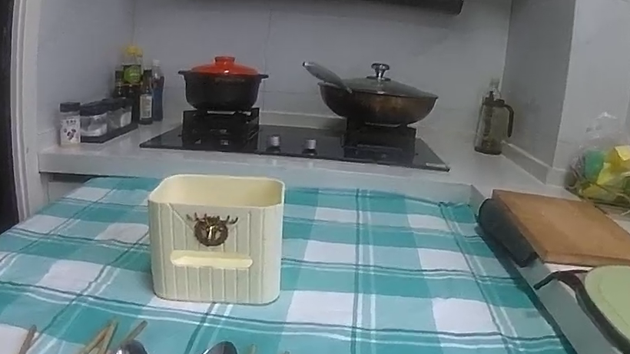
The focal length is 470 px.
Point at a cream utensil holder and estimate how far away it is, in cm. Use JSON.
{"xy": [217, 230], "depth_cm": 51.8}
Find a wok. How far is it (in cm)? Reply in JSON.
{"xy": [375, 98], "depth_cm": 111.9}
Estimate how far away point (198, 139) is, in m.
1.162
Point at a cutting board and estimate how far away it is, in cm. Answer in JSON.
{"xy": [567, 230], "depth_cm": 69.7}
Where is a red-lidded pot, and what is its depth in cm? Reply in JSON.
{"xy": [221, 84], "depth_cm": 115.1}
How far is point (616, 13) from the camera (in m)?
0.948
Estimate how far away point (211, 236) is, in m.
0.518
